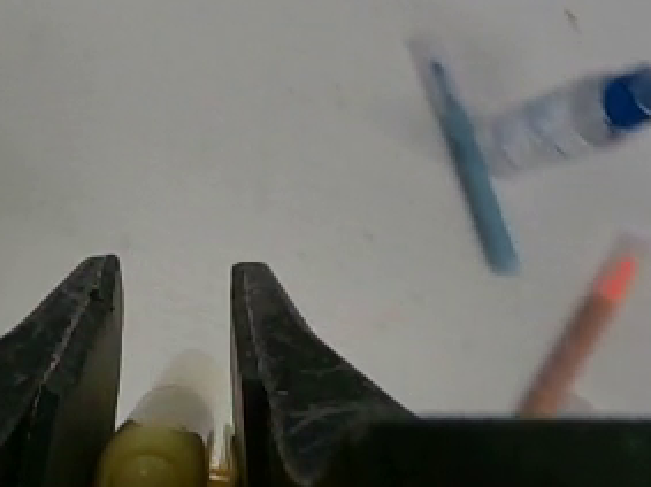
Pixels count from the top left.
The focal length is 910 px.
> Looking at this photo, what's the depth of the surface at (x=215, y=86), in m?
Looks like 0.403 meters.
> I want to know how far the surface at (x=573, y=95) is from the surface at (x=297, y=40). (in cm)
I'd say 12.6 centimeters.
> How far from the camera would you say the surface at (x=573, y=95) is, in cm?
The surface at (x=573, y=95) sits about 37.7 centimeters away.
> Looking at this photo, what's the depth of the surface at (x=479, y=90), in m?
Its depth is about 0.453 meters.
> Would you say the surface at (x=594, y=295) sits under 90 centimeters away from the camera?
yes
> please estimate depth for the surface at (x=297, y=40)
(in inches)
16.5 inches, roughly.
